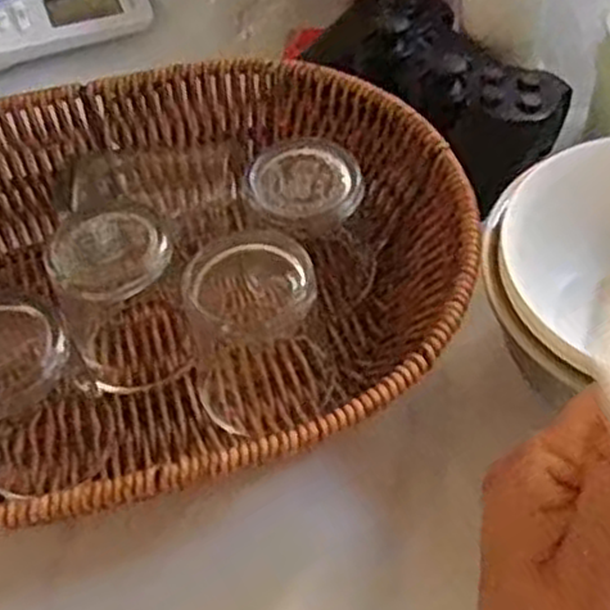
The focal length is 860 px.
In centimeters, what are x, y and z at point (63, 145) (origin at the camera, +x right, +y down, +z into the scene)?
(-11.0, -7.2, 39.4)

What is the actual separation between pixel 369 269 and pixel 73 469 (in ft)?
0.484

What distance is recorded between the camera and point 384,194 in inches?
14.75

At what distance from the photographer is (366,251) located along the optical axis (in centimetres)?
38.0

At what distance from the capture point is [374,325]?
36.1 cm

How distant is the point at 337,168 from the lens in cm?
33.3

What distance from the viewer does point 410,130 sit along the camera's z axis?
357mm

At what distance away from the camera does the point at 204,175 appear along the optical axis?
0.406 metres

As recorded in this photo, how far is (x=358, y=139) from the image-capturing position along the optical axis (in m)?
0.379

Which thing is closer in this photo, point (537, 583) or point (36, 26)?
point (537, 583)

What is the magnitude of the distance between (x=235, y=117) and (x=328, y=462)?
167 millimetres

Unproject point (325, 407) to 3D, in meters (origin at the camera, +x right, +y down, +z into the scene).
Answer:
(0.008, 0.041, 0.342)

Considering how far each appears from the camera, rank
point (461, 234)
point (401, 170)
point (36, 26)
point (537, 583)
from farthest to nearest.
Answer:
point (36, 26)
point (401, 170)
point (461, 234)
point (537, 583)

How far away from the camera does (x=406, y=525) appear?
31.1cm

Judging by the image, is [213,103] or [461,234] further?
[213,103]

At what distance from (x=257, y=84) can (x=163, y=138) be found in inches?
1.97

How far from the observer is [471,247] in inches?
12.20

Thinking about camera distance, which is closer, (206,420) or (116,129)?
(206,420)

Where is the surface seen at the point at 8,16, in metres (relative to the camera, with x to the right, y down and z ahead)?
(-0.174, -0.170, 0.509)

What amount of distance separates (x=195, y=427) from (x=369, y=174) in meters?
0.134

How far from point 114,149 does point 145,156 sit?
0.014 m

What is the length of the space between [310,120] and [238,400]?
0.132 metres

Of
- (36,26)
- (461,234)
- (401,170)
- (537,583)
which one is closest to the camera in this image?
(537,583)
